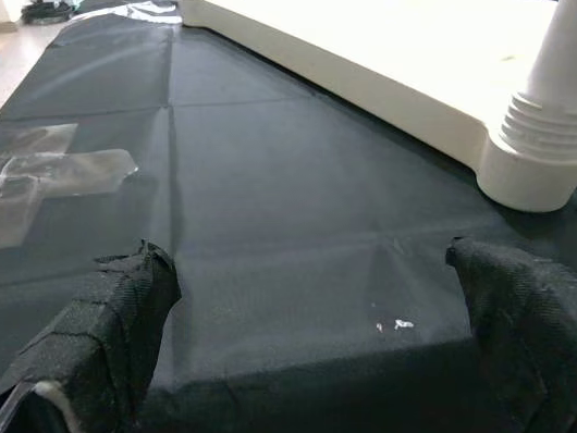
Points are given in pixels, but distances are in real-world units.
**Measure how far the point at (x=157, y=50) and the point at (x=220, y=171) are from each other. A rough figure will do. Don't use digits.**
twenty-eight centimetres

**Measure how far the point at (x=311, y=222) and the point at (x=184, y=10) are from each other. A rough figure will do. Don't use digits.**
forty-four centimetres

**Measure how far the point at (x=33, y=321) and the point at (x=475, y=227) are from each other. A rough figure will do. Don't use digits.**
twenty-two centimetres

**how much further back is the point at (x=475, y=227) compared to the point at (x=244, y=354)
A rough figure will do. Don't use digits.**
six centimetres

